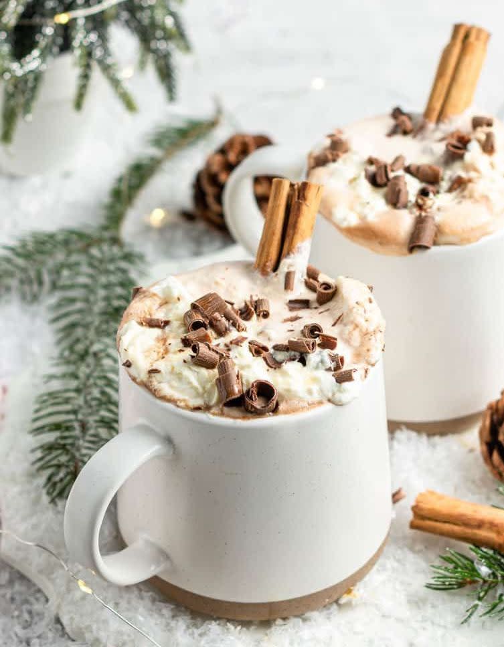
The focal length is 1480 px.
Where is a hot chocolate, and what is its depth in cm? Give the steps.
Location: (254, 330)
Endpoints: (120, 352), (377, 308)
Span in the image = √((377 − 120)² + (352 − 308)²) = 261 px
Physical span ≈ 8.6 cm
Distance = focal length × physical span ÷ span in the image = 1480 × 8.6 ÷ 261 = 48.8 cm
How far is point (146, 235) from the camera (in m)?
0.711
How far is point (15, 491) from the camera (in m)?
0.549
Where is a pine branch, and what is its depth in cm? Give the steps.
Location: (84, 365)
Endpoints: (55, 499), (108, 240)
Span in the image = √((108 − 55)² + (499 − 240)²) = 264 px
Physical span ≈ 10.5 cm
Distance = focal length × physical span ÷ span in the image = 1480 × 10.5 ÷ 264 = 58.9 cm
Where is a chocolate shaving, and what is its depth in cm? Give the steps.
Location: (229, 383)
Endpoints: (224, 357), (233, 406)
Span in the image = √((233 − 224)² + (406 − 357)²) = 50 px
Physical span ≈ 1.5 cm
Distance = focal length × physical span ÷ span in the image = 1480 × 1.5 ÷ 50 = 44.4 cm
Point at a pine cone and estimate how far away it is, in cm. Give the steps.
Location: (221, 174)
Endpoints: (200, 217), (256, 135)
Span in the image = √((256 − 200)² + (217 − 135)²) = 99 px
Physical span ≈ 4.7 cm
Distance = focal length × physical span ÷ span in the image = 1480 × 4.7 ÷ 99 = 70.3 cm
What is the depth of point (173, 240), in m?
0.711
